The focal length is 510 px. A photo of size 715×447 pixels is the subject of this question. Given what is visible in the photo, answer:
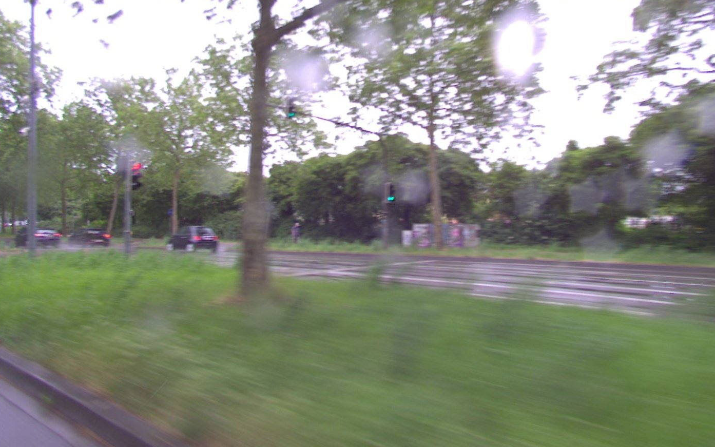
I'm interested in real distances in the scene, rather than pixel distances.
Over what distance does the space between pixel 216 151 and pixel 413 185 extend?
12.9 m

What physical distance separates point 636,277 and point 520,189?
1510 centimetres

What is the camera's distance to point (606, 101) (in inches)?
721

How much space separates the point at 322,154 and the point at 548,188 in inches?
570

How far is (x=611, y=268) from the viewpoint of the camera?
1557 cm

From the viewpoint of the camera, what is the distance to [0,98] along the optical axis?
39.4 meters

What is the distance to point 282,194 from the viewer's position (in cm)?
3982

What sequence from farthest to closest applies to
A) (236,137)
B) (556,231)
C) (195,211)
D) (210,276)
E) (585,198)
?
1. (195,211)
2. (236,137)
3. (556,231)
4. (585,198)
5. (210,276)

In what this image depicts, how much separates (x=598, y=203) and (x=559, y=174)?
2322mm

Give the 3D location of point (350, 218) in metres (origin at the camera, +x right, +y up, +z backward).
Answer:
(-0.38, 0.32, -33.31)

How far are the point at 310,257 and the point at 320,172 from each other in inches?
380

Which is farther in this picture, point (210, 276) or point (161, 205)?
point (161, 205)

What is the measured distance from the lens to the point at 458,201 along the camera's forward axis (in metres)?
28.7

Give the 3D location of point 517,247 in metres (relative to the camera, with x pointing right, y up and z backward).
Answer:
(8.39, -1.21, -26.32)

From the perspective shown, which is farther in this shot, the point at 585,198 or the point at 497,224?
the point at 497,224

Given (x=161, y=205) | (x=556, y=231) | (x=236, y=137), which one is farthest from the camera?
(x=161, y=205)

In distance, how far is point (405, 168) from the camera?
1151 inches

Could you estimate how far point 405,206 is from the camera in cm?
2876

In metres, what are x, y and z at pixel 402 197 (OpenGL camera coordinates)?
(2.60, 1.45, -29.11)

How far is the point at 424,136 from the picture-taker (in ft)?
74.2

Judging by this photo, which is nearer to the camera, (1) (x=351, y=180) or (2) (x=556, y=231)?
(2) (x=556, y=231)

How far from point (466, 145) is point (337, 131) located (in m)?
6.09

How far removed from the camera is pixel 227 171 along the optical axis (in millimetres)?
41583
